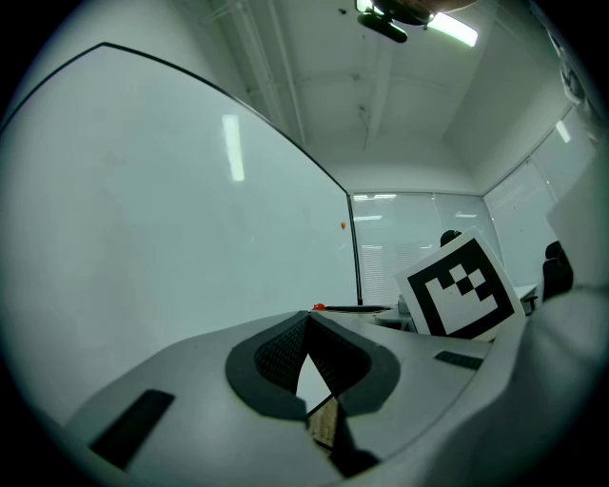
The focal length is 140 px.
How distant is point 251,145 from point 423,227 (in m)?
2.162

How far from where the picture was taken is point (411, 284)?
7.8 centimetres

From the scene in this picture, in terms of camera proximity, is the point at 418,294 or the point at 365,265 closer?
the point at 418,294

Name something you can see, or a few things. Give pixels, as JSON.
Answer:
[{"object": "board", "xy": [143, 238]}]

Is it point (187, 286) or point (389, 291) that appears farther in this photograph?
point (389, 291)

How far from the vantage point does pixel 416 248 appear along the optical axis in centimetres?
158.5

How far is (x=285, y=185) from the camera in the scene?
392 millimetres

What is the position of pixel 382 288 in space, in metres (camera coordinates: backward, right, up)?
(-1.553, 0.901, -0.557)

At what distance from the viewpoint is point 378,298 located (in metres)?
1.533

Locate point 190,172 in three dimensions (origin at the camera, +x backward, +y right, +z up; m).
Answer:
(-0.198, -0.204, 0.123)

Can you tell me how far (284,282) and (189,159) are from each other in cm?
31.5

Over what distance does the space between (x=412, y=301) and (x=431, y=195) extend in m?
2.518

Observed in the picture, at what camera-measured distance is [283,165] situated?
40.0cm

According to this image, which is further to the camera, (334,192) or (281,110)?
(281,110)

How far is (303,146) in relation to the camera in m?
2.209

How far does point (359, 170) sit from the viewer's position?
1944 millimetres

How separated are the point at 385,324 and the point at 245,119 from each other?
521 millimetres

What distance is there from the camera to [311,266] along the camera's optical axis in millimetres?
404
